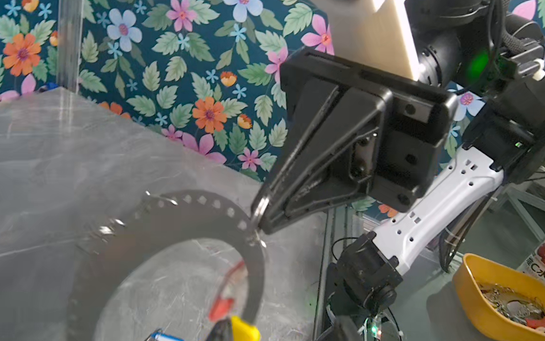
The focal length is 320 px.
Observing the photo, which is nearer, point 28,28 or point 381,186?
point 381,186

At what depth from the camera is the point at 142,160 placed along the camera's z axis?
2.239 ft

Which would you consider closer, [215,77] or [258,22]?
[258,22]

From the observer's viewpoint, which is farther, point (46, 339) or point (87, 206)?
point (87, 206)

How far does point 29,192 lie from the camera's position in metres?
0.53

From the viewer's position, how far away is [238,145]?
823 mm

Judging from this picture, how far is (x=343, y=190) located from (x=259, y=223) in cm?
5.9

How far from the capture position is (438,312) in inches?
24.90

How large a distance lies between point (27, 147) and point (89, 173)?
0.12 m

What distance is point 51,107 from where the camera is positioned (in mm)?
713

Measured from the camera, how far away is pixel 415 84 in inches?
6.60

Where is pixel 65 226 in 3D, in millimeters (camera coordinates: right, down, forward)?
(-312, 77, 505)

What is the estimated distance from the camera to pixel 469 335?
61.3cm

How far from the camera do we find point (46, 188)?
54.6 cm

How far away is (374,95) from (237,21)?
607 millimetres

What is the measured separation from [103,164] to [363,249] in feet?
1.64

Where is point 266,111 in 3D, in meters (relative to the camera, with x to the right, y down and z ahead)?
(-0.015, -0.134, 0.767)

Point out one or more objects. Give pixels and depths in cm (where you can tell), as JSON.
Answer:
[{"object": "yellow plastic bowl", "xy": [485, 323], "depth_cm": 60.9}, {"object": "flat dark grey keyring", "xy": [163, 221]}]
